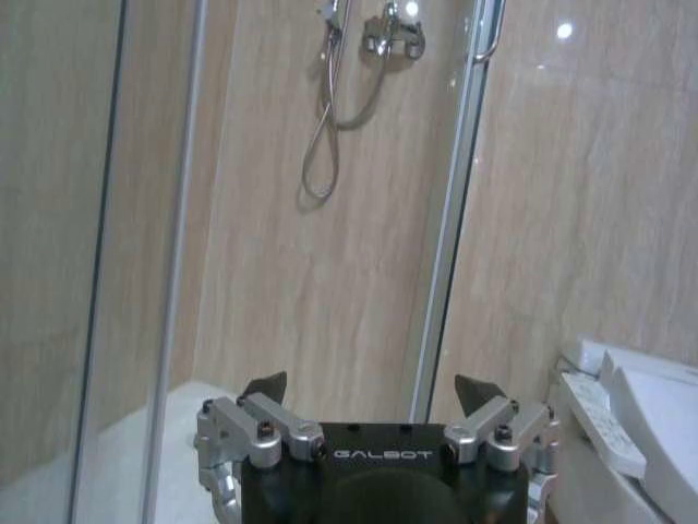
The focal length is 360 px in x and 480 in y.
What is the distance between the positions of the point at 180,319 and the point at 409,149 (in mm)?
877

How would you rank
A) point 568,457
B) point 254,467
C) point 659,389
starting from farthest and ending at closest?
point 568,457
point 659,389
point 254,467

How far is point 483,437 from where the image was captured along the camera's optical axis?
0.153 metres

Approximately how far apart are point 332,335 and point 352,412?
21.1 centimetres

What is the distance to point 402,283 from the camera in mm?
1211

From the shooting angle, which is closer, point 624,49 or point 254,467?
point 254,467

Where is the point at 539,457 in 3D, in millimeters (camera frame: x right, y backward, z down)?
(84, -164, 67)

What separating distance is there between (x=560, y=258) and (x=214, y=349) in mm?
1204

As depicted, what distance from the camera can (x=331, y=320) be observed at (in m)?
1.249

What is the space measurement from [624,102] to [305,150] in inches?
39.96

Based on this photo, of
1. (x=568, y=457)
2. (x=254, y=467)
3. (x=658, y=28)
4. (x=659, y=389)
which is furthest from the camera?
(x=658, y=28)

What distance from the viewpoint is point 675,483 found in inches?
25.31

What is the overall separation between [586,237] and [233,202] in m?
1.174

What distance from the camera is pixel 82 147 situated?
31.07 inches

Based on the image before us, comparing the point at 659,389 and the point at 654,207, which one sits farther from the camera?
the point at 654,207

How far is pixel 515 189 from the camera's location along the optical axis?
1160mm

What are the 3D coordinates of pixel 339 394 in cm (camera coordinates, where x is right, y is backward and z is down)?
(-5.5, -125.0, 34.1)

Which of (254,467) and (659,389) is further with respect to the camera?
(659,389)

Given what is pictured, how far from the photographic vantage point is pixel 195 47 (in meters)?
0.502

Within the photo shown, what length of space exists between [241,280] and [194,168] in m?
0.324

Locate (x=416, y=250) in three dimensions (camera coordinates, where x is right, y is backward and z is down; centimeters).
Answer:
(20.3, -120.4, -3.4)

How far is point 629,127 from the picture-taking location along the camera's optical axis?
1.113 meters

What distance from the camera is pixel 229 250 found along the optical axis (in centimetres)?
128.8
